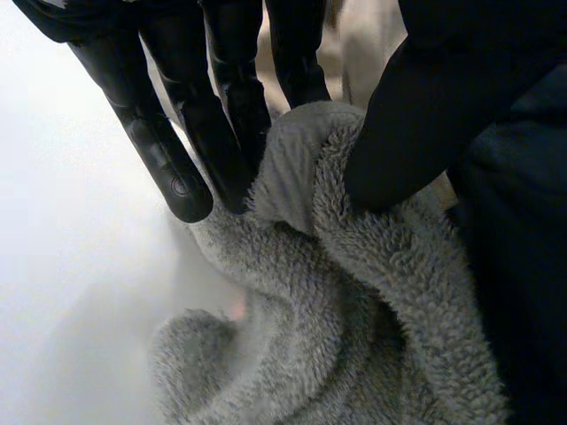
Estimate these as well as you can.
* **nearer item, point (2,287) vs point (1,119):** Point (2,287)
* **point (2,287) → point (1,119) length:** 18.8 cm
